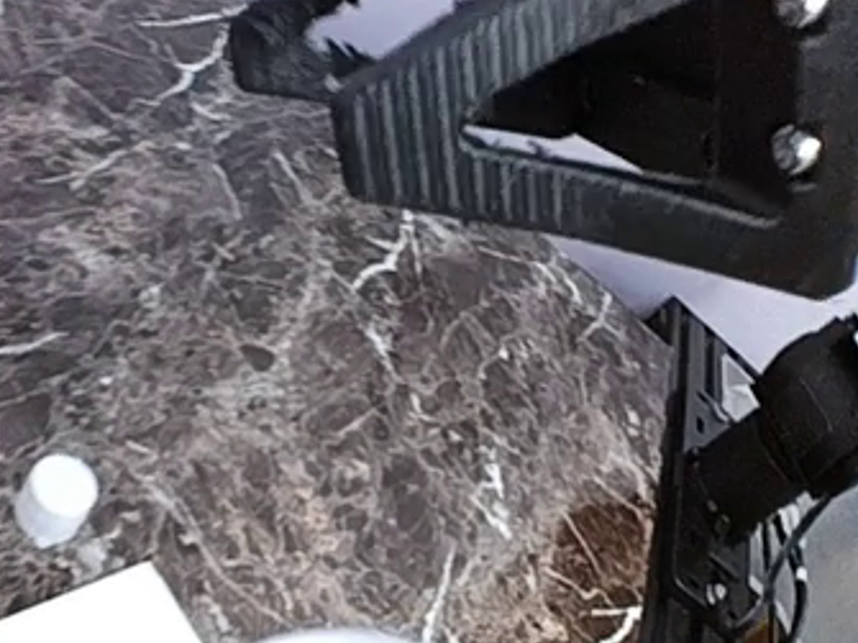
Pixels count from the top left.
> Can you estimate how wide the small white cap at (60, 490) actually is? Give it in cm.
Around 2 centimetres
> How far is the small white cap at (60, 490) from me, looking through this camera? Give it in cm.
Around 28 centimetres
